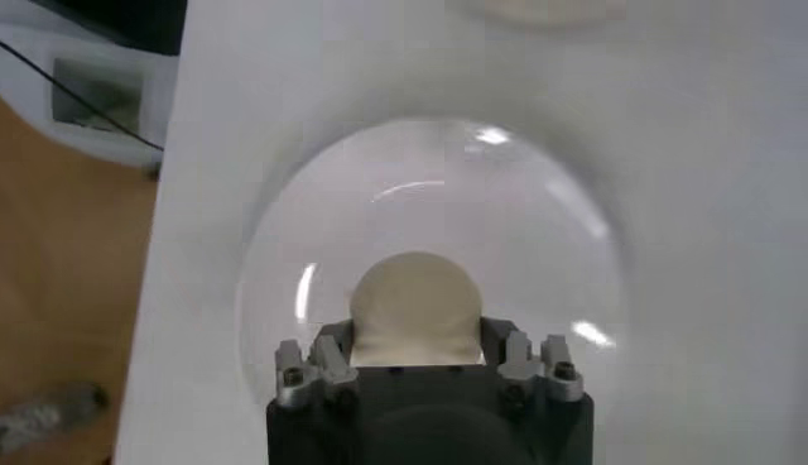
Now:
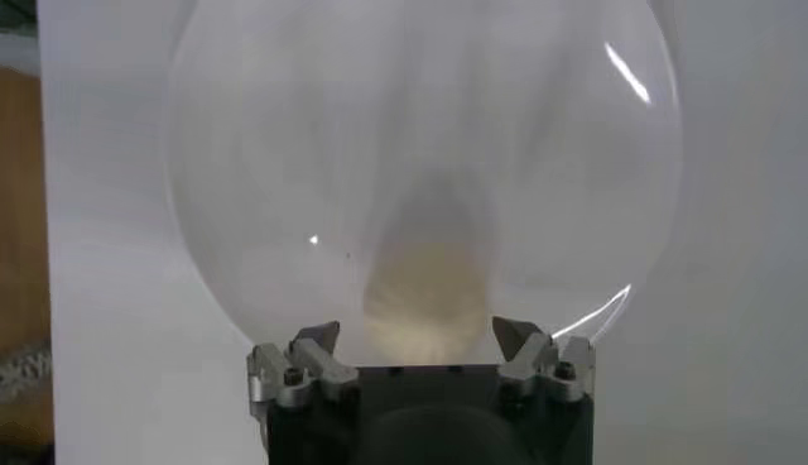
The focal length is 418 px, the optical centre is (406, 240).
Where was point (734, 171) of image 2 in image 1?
[677, 332]
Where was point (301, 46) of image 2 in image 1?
[345, 222]
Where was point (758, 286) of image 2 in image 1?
[700, 429]
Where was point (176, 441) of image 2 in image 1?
out of view
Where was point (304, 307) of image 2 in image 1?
hidden
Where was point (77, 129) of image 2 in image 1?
[170, 269]
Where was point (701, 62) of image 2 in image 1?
[649, 248]
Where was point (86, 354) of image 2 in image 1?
[144, 446]
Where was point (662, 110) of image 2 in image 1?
[616, 287]
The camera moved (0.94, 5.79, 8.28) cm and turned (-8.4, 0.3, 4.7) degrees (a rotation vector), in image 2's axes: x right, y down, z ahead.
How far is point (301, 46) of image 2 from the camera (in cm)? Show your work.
Match in image 1: (345, 222)
Lens distortion: small
Without the rotation = (345, 222) rotated by (8.4, -0.3, -4.7) degrees = (338, 165)
Shift in y = 165 - 46 = 119 px
Pixels from centre = 165 - 240 = -75 px
Depth = (focal length * move down - pixels from centre * move ahead) / shift = (418 * 5.79 - (-75) * 8.28) / 119 = (2420.22 - (-621)) / 119 = 3041.22 / 119 = 25.6 cm
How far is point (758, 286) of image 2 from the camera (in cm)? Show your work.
Match in image 1: (700, 429)
Lens distortion: small
Without the rotation = (700, 429) rotated by (8.4, -0.3, -4.7) degrees = (694, 336)
Shift in x = 694 - 758 = -64 px
Pixels from centre = 694 - 406 = 288 px
Depth = (focal length * move right - pixels from centre * move ahead) / shift = (418 * 0.94 - 288 * 8.28) / (-64) = (392.92 - 2384.64) / (-64) = -1991.72 / (-64) = 31.1 cm
